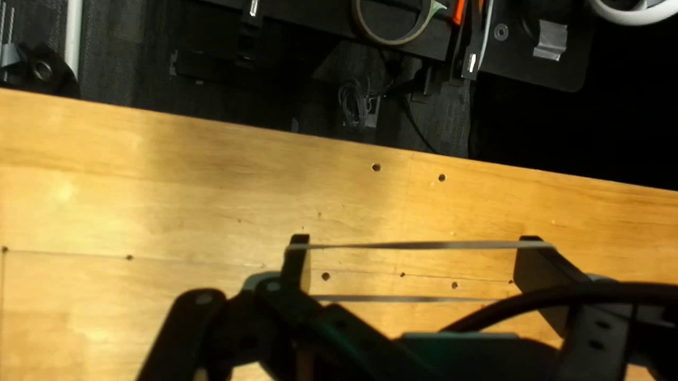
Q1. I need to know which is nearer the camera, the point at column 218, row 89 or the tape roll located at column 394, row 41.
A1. The tape roll located at column 394, row 41.

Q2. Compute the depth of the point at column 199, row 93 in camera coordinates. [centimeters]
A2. About 125.6 cm.

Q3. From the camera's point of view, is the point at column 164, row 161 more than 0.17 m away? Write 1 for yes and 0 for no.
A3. 1

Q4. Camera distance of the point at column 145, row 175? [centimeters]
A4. About 38.6 cm.

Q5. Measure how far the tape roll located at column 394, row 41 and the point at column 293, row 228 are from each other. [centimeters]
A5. About 23.8 cm.

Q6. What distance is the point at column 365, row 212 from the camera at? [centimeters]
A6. About 44.2 cm.

